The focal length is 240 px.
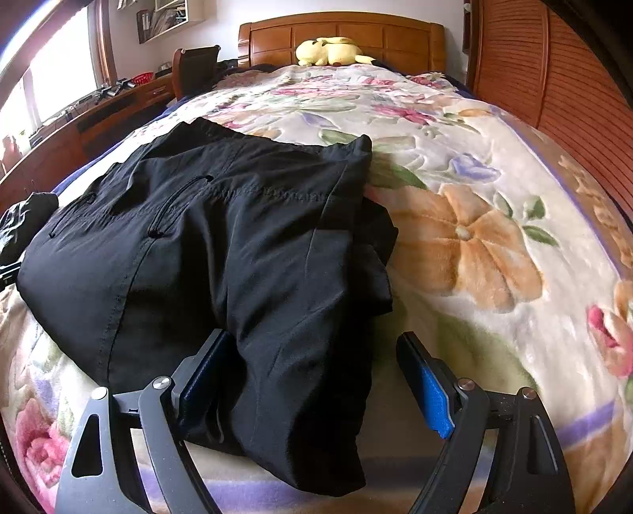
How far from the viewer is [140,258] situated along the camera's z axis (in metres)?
0.132

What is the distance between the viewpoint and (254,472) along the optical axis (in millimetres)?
80

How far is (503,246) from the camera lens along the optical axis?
17.1 cm

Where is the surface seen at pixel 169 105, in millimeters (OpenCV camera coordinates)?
(-910, -1009, 1076)

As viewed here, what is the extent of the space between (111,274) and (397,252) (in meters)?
0.206

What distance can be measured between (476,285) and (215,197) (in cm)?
19.4

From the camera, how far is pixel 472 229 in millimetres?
186

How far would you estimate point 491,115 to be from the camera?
1.161 ft

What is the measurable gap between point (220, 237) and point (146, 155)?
0.734ft

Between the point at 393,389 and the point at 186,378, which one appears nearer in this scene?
the point at 186,378

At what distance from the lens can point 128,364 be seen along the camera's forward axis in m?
0.098

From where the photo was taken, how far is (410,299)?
0.467ft

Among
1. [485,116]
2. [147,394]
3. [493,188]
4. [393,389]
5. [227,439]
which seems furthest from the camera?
[485,116]

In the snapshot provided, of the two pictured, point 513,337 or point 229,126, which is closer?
point 513,337

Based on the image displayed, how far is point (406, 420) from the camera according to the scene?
9.4 centimetres

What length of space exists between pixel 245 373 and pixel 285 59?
170.4cm

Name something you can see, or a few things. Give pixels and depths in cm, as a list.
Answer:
- trousers (222, 253): 13.4 cm

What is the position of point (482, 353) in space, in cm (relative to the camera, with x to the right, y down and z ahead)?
(9.7, 5.0, 11.4)
